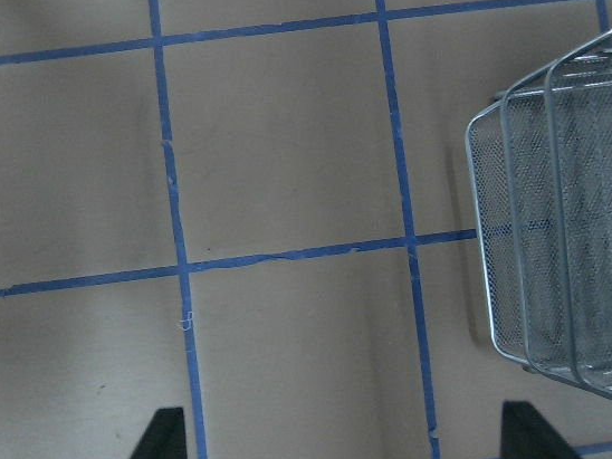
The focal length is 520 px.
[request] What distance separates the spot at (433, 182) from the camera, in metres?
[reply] ~0.549 metres
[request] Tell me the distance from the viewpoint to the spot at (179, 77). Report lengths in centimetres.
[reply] ~54.3 centimetres
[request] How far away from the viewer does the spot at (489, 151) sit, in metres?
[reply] ~0.545 metres
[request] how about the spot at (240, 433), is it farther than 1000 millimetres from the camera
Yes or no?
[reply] no
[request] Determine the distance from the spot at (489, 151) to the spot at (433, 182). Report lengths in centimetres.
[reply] ~6.6 centimetres
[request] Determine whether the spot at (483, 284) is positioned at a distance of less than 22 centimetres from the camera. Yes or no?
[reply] no
